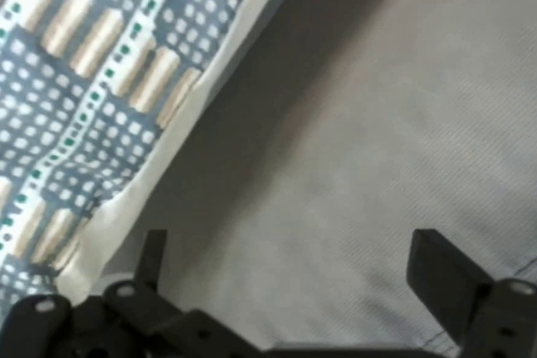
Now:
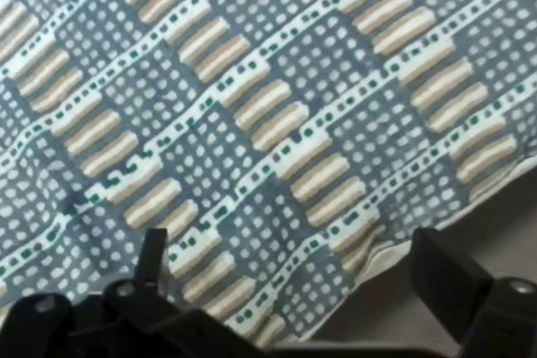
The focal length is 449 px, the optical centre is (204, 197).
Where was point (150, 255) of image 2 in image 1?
on the gripper
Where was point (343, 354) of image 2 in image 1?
on the gripper
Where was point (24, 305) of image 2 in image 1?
on the gripper
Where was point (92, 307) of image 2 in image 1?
on the gripper
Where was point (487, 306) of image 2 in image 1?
on the gripper
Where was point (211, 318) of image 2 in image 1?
on the gripper
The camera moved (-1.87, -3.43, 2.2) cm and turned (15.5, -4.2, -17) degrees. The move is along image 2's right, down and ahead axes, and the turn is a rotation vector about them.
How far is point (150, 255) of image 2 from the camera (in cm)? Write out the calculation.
In image 1: it moves with the camera, so can't triangulate
Depth by eye ~ 13.7 cm
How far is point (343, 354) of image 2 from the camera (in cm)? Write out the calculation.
In image 1: it moves with the camera, so can't triangulate
Depth by eye ~ 9.5 cm
